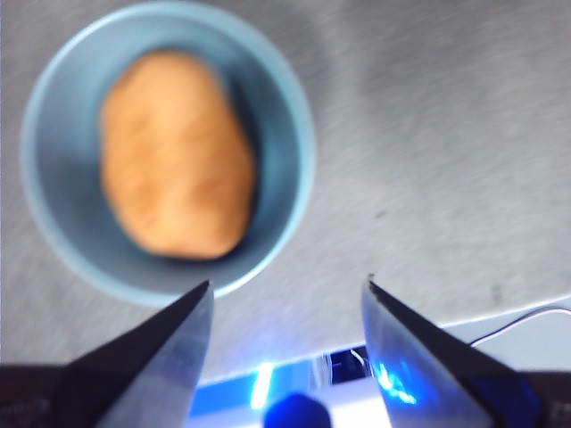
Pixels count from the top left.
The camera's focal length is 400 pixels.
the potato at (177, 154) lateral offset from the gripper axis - Left 48 mm
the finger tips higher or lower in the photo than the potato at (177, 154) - Lower
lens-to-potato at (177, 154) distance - 167 mm
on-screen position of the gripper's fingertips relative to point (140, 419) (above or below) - Above
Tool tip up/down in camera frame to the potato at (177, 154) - Up
